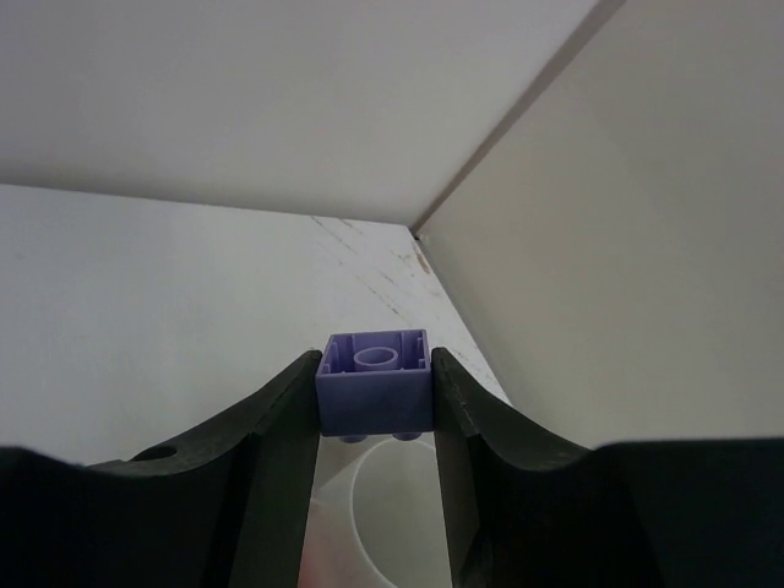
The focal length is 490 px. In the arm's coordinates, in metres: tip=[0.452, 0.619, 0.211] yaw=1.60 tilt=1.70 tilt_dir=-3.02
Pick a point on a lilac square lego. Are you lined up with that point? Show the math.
Lilac square lego: pixel (374, 382)
Going straight down, the gripper lands at: (377, 360)
Gap right in the picture: about -0.007 m
Gap up in the picture: about -0.018 m
Picture right, in the arm's axes = (cos(yaw), sin(yaw)) = (cos(1.60), sin(1.60)) = (-0.029, 1.000)
Picture up, in the arm's axes = (-sin(yaw), cos(yaw)) = (-1.000, -0.029)
Move = gap right * picture right + gap up * picture up = -0.007 * (-0.029, 1.000) + (-0.018) * (-1.000, -0.029) = (0.018, -0.006) m
Target = tip + move = (0.452, 0.619) + (0.018, -0.006) = (0.470, 0.613) m
Distance to move = sqrt(0.018^2 + (-0.006)^2) = 0.019 m
Lined up (within 0.02 m)? 0.019 < 0.02, so yes
